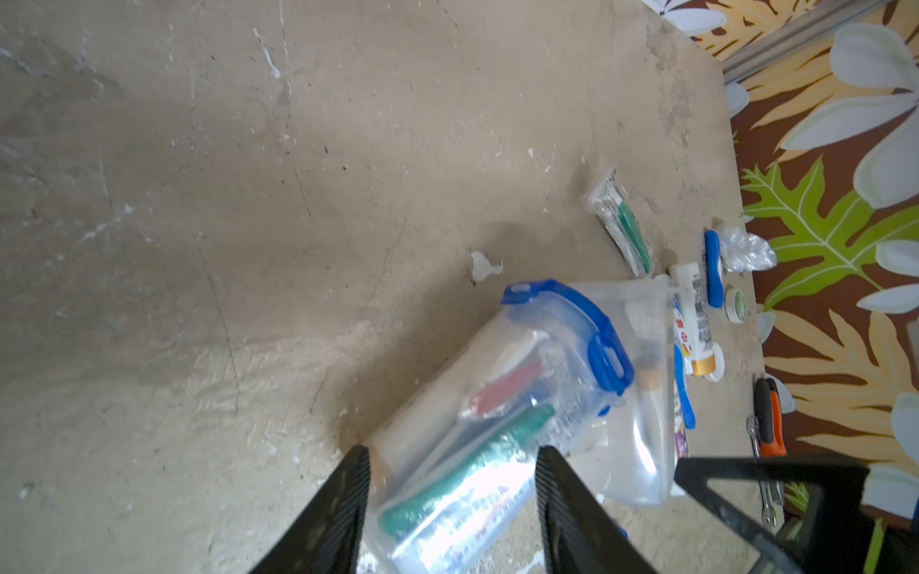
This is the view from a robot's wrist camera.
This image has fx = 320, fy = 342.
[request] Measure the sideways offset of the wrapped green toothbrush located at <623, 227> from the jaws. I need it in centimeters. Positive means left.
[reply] -15.8
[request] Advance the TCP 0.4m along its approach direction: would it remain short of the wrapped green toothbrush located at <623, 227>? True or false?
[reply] False.
